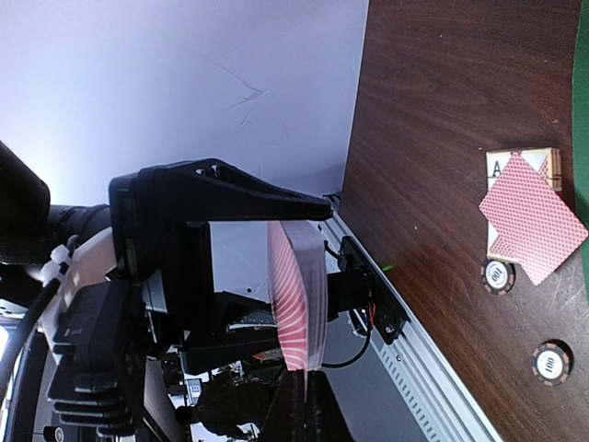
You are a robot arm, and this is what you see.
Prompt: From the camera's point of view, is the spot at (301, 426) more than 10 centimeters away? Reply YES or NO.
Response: NO

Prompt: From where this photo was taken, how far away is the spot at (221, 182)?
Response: The spot at (221, 182) appears at a camera distance of 13.2 centimeters.

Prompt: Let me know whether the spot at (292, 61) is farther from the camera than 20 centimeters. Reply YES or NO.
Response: YES

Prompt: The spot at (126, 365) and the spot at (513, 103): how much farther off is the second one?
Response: Compared with the spot at (126, 365), the spot at (513, 103) is farther from the lens by 13.7 centimeters.

